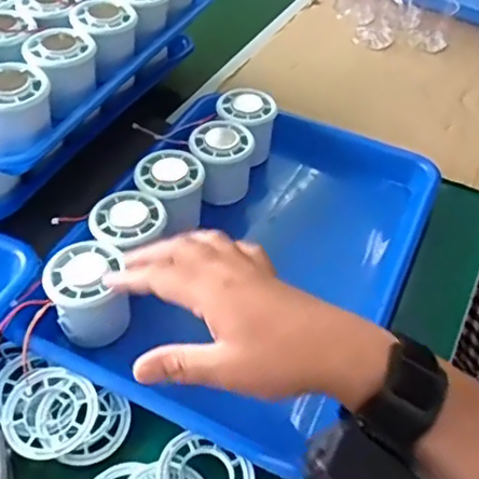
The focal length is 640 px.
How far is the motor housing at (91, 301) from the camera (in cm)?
45.5
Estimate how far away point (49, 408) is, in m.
0.40
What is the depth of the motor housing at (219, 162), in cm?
57.0
